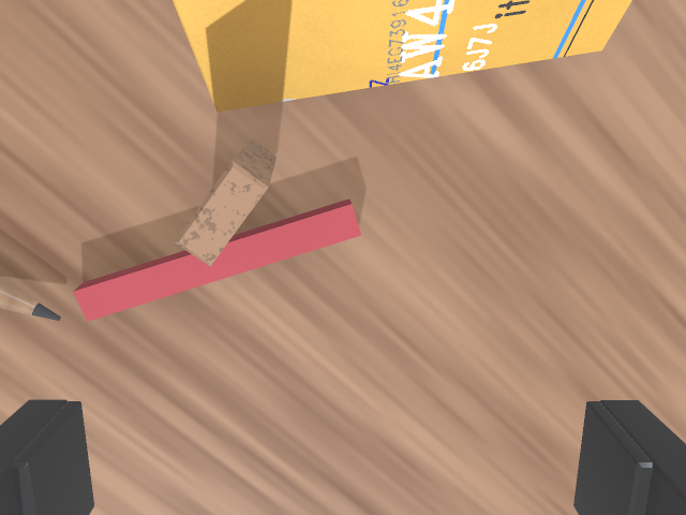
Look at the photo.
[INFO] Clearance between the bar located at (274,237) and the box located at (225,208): 0.6 cm
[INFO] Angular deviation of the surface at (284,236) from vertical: 90 deg
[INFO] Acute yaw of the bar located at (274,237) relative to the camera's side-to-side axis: 17 deg
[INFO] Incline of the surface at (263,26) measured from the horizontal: 54 deg
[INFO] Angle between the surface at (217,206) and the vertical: 90 deg
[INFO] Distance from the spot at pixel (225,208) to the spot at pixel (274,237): 5.1 cm
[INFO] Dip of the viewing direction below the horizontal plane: 73 deg
